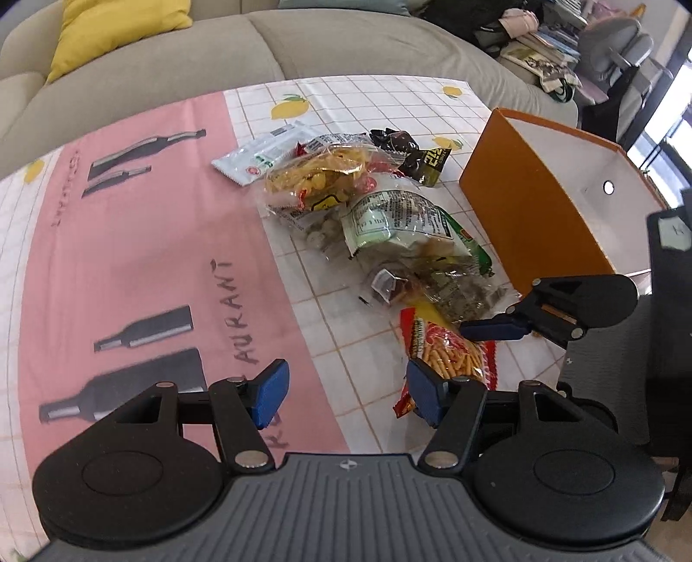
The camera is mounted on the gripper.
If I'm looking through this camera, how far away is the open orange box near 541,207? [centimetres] 24.4 cm.
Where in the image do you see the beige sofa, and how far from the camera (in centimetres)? 302,42, 57.3 cm
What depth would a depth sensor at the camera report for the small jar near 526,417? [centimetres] No small jar in this image.
